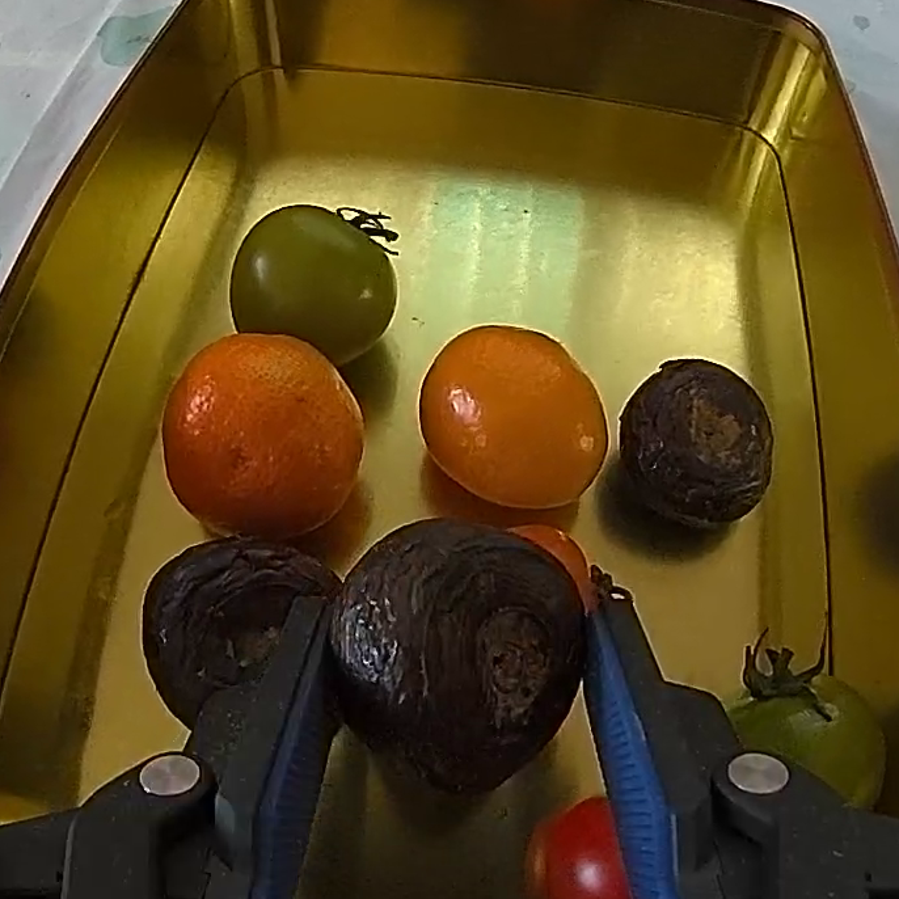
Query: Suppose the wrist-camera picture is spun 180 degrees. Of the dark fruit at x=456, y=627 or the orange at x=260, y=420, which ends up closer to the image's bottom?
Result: the orange
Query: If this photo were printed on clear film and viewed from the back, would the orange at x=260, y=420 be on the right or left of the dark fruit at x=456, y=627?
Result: right
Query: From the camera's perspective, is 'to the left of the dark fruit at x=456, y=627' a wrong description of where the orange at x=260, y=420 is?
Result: no
